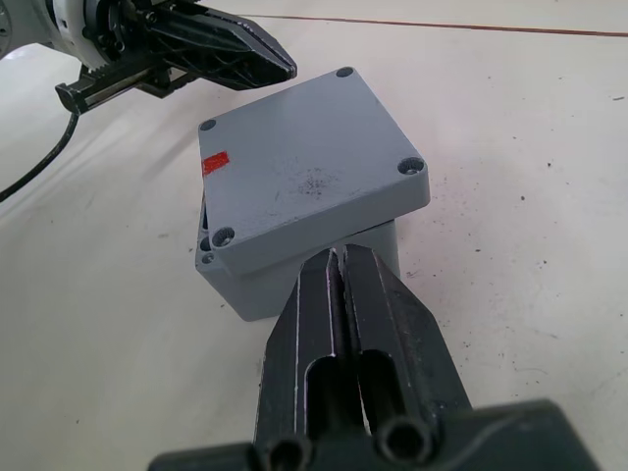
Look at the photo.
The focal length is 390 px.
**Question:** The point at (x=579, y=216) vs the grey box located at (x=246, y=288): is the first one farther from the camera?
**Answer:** yep

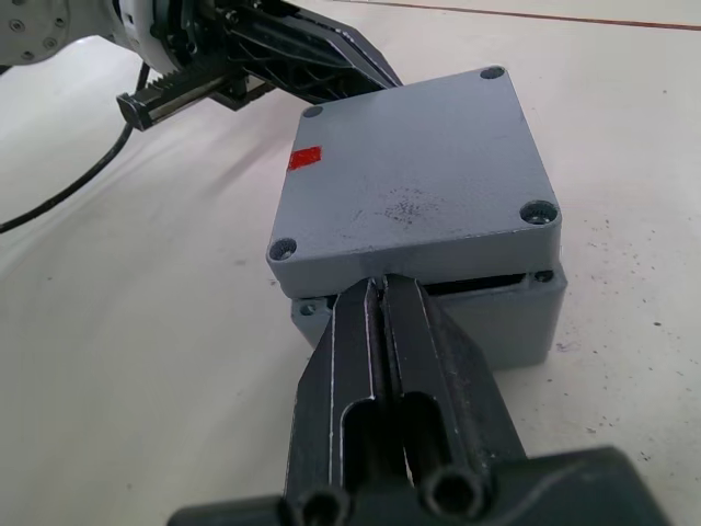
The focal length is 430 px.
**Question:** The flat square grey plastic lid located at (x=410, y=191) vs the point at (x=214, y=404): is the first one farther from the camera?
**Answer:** nope

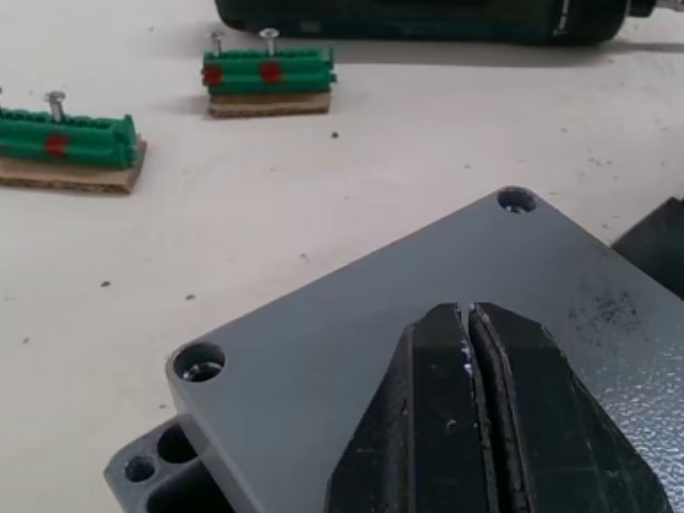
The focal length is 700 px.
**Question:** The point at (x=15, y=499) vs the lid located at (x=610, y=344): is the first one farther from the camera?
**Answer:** yep

